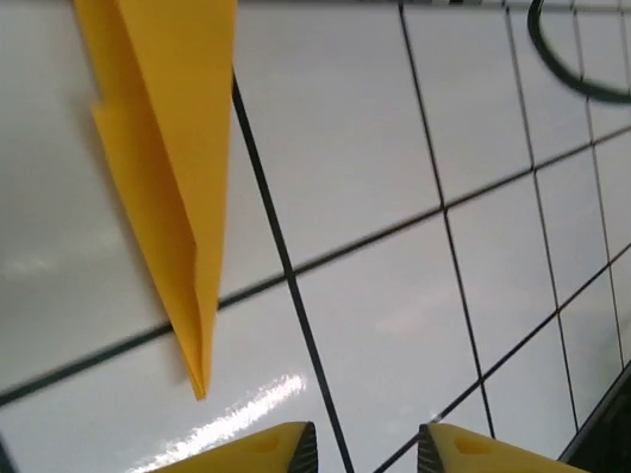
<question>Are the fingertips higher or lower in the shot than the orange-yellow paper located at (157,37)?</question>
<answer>Lower.</answer>
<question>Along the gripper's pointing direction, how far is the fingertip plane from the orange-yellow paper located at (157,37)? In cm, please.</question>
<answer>About 9.3 centimetres.</answer>
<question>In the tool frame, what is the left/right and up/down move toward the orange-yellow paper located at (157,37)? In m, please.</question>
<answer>Left: 0.065 metres and up: 0.073 metres.</answer>
